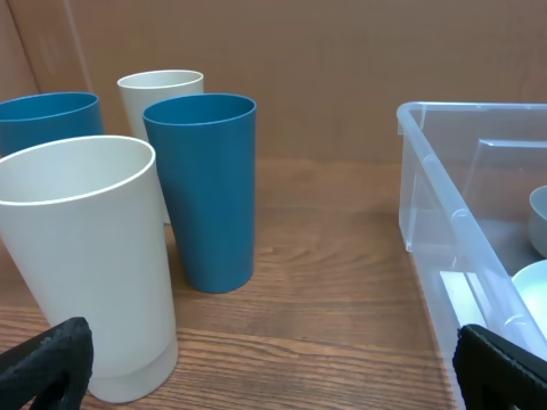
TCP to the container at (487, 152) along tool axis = 31.3 centimeters.
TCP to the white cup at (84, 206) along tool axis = 8.4 centimeters.
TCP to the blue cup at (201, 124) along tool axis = 18.3 centimeters.
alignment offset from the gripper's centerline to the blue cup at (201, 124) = Left 5.2 centimeters; up 1.0 centimeters.
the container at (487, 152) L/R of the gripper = Right.
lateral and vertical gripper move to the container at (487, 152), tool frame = Right 22.6 centimeters; down 5.0 centimeters.
